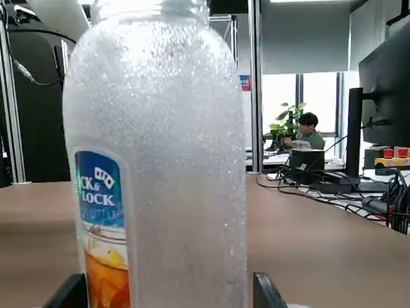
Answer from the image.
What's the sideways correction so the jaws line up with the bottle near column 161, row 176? 0.2 centimetres left.
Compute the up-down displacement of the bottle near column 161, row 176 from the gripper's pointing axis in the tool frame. 5.9 centimetres up.
